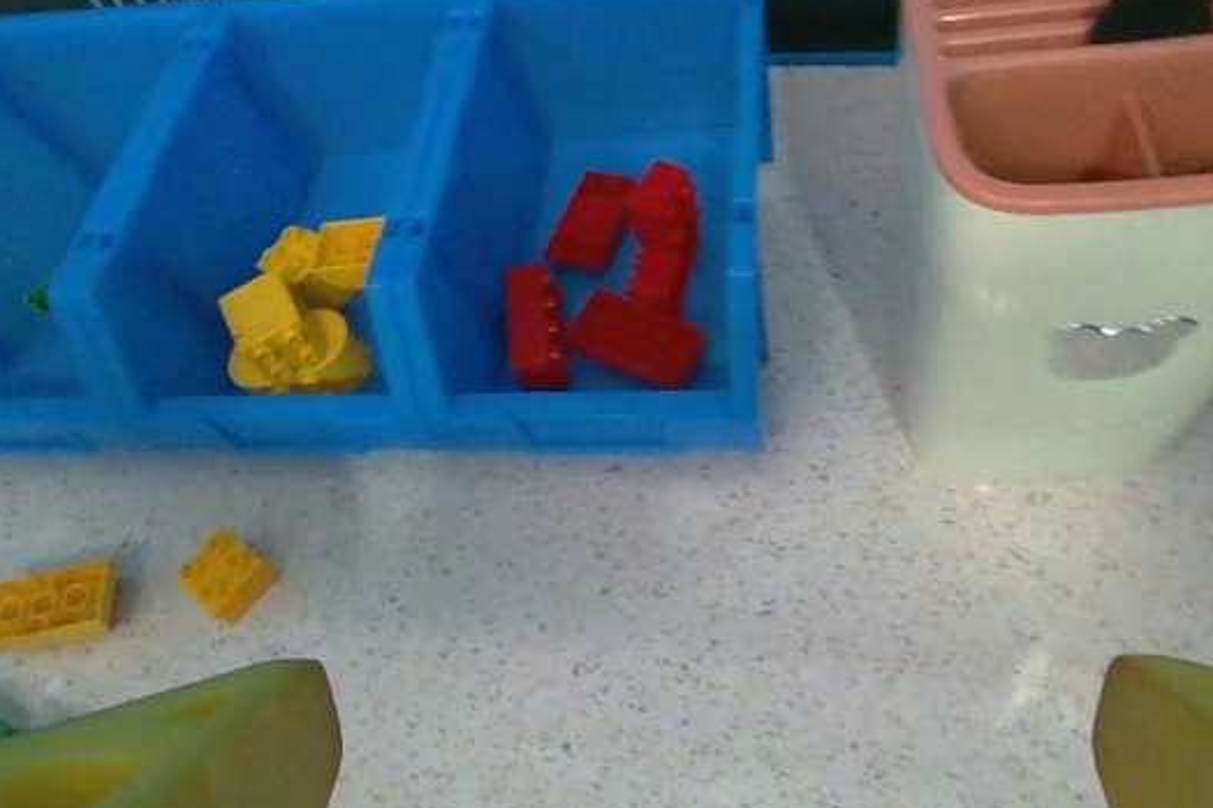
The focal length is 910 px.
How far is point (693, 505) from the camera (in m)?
0.429
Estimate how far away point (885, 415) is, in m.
0.441
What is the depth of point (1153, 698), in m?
0.082
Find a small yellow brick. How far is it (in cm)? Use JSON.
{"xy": [225, 577], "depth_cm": 42.1}
